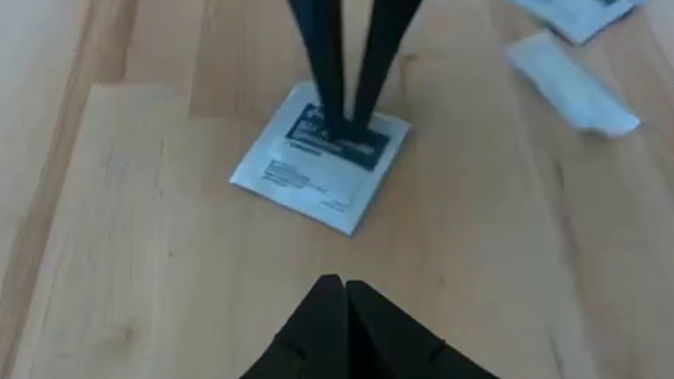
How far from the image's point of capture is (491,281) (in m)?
0.166

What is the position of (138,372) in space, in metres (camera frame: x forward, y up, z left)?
(0.146, -0.055, 0.060)

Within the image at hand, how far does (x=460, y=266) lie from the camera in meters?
0.169

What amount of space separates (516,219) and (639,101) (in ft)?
0.266

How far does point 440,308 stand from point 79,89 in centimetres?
16.9

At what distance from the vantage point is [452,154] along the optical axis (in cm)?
19.4

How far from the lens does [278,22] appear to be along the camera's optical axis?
0.233m

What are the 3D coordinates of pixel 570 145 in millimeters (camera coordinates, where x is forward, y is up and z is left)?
(198, 17, -89)

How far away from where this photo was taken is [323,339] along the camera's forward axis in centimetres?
7.5

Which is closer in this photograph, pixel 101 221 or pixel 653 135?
pixel 101 221

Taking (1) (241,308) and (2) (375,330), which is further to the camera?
(1) (241,308)

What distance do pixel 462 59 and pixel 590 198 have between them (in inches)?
3.09

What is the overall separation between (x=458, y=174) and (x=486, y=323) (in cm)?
5.6

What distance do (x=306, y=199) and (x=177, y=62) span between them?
0.090 metres

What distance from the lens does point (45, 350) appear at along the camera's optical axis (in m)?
0.148

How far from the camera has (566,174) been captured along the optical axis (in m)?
0.191

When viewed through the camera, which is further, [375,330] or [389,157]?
[389,157]

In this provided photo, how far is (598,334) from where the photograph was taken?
0.517 feet

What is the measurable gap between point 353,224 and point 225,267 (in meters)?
0.046

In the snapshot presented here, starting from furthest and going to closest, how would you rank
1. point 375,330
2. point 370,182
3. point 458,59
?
1. point 458,59
2. point 370,182
3. point 375,330

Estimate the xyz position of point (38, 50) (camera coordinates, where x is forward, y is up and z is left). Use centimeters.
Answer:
(21.9, 6.3, 13.4)

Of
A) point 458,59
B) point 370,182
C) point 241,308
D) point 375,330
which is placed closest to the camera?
point 375,330

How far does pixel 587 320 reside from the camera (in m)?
0.160
